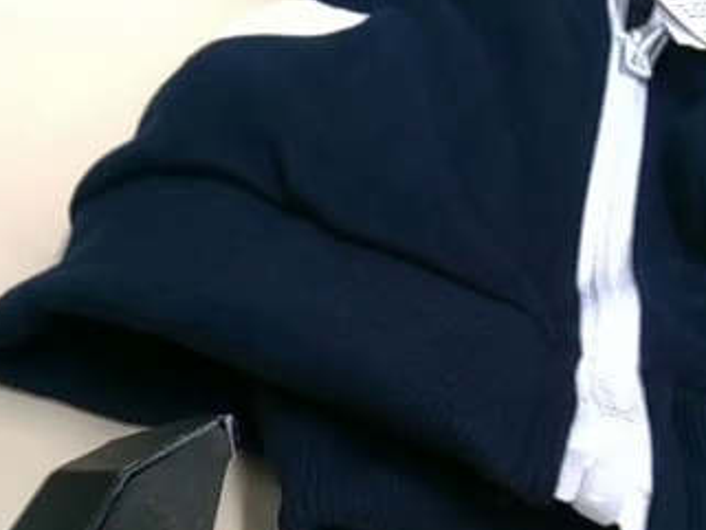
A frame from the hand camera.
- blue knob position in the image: no blue knob in this image
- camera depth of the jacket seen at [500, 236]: 174 mm
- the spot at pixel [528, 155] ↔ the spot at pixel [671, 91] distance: 73 mm
